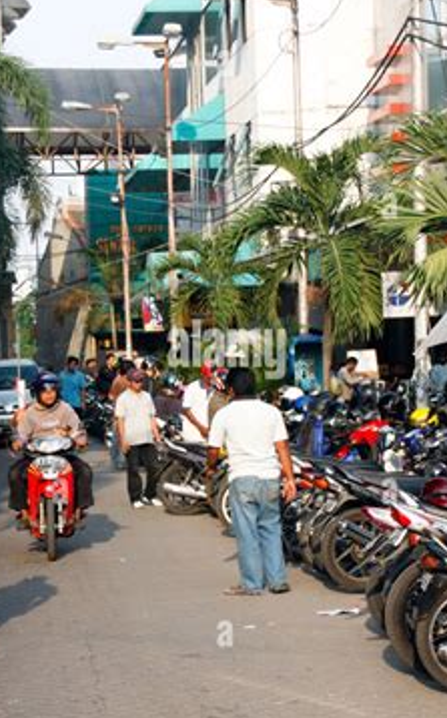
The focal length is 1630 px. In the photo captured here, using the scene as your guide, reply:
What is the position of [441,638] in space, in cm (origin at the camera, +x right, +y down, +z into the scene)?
(122, 157, 909)

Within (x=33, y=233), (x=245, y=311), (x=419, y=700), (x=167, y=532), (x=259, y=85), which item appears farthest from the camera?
(x=259, y=85)

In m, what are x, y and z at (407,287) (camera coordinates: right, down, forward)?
(1.85, -0.71, 16.40)

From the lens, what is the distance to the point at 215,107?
50.8 m

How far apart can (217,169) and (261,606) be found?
42053 mm

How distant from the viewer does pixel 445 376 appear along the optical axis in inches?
844

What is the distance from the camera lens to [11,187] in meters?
28.8

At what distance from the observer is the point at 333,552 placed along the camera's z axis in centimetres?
1331

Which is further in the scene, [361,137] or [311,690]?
[361,137]

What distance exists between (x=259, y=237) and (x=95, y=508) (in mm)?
8537

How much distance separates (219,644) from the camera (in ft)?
35.6

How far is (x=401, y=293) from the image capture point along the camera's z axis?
21400 mm

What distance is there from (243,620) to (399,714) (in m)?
3.22

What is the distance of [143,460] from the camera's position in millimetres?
21069

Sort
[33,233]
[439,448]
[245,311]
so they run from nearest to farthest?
[439,448] < [33,233] < [245,311]

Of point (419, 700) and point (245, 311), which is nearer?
point (419, 700)

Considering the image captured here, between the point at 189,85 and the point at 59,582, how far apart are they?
150ft

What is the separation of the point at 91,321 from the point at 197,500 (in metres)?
49.5

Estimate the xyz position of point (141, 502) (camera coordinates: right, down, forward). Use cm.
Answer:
(-108, 188, 2138)

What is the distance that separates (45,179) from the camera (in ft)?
97.1

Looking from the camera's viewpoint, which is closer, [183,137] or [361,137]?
[361,137]

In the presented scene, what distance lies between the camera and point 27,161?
28.7 metres

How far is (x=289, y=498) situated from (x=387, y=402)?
7.45m
